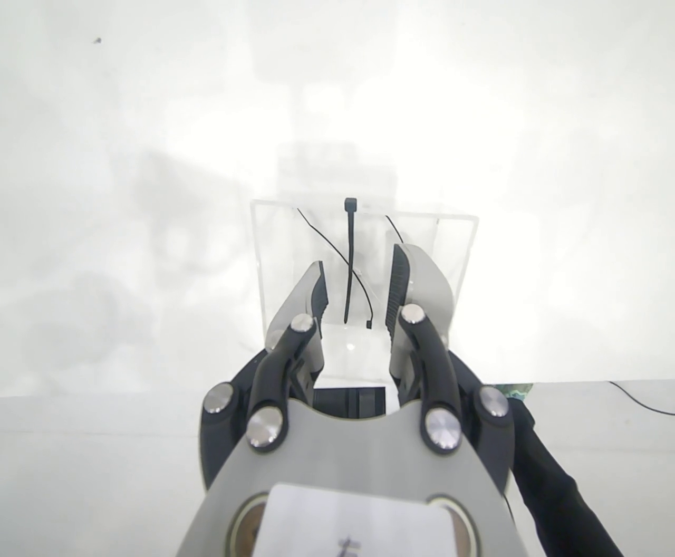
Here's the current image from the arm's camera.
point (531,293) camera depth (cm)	15.4
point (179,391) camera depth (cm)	20.3
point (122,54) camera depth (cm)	11.7
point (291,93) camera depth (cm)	12.0
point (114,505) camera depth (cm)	157.8
